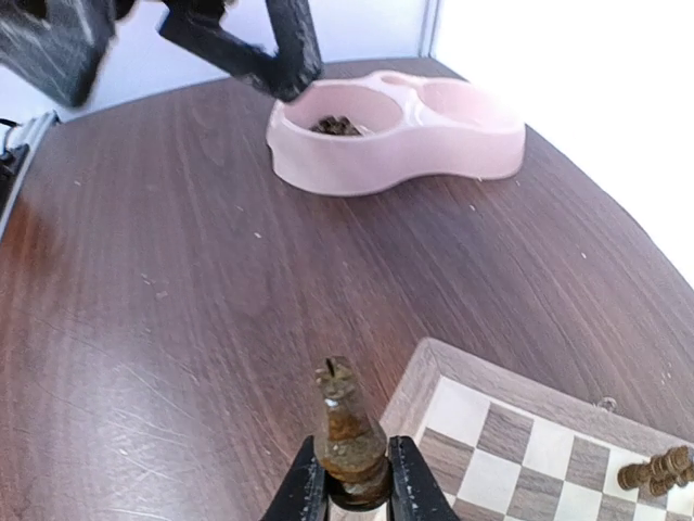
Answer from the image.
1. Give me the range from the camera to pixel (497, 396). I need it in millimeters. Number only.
195
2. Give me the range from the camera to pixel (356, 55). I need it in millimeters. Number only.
639
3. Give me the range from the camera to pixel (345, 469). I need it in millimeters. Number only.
67
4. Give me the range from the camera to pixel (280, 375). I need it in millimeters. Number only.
223
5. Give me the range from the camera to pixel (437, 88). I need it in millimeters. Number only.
424
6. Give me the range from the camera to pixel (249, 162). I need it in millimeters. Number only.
365
